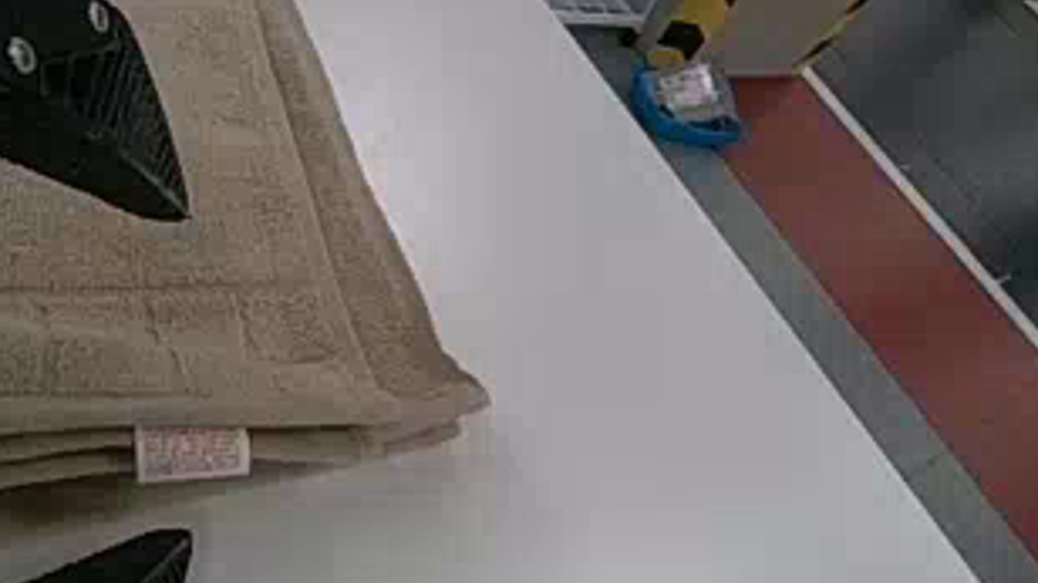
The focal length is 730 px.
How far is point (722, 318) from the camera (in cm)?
35.7
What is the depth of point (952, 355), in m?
2.111
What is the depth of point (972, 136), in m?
3.222
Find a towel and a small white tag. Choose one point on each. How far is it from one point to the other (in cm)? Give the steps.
Towel: pixel (69, 325), depth ~ 20.8 cm
Small white tag: pixel (183, 453), depth ~ 19.7 cm
Gap in the image plane ~ 5.1 cm
Depth gap = 20.8 - 19.7 = 1.1 cm
Total distance = sqrt(gap in the image plane**2 + depth gap**2) = sqrt(5.1**2 + 1.1**2) = 5.2 cm
